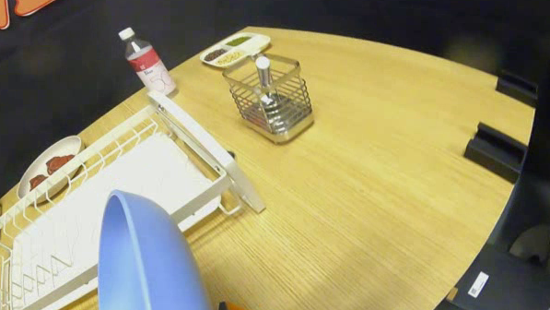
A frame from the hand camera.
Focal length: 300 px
Prompt: Camera-wise, the dish rack at (93, 208) or pixel (131, 88), which is closer? (Use 'skip' if it's out of view.)
Response: The dish rack at (93, 208)

Prompt: Need depth of the divided dish from the camera. Use cm. (Use 'skip' if it's out of view.)
Response: 68.1 centimetres

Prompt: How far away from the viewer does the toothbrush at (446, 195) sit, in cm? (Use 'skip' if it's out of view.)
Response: skip

